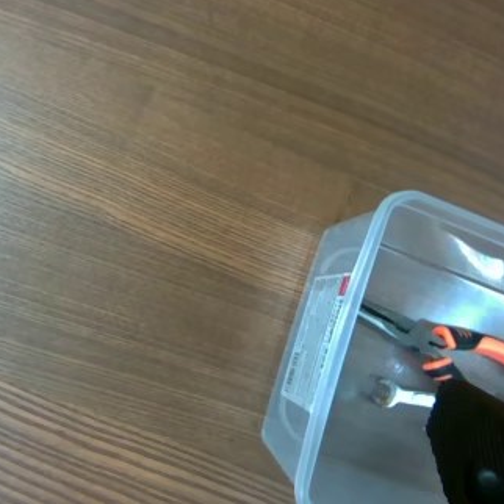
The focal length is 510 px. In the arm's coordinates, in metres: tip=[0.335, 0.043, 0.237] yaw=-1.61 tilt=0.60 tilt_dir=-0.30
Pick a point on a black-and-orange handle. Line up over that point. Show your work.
Black-and-orange handle: pixel (464, 340)
Going straight down, the gripper lands at: (128, 317)
Offset right in the image ≈ 0.241 m
Offset up in the image ≈ -0.016 m
Image right, in the arm's axes = (cos(yaw), sin(yaw)) = (cos(-1.61), sin(-1.61)) = (-0.039, -0.999)
Image up, in the arm's axes = (-sin(yaw), cos(yaw)) = (0.999, -0.039)
Move = offset right × image right + offset up × image up = 0.241 × (-0.039, -0.999) + (-0.016) × (0.999, -0.039) = (-0.025, -0.240) m
Target = tip + move = (0.335, 0.043) + (-0.025, -0.240) = (0.310, -0.197) m
Length of the move = √((-0.025)² + (-0.240)²) = 0.241 m
Already lined up (within 0.02 m)? 0.241 ≥ 0.02, so no
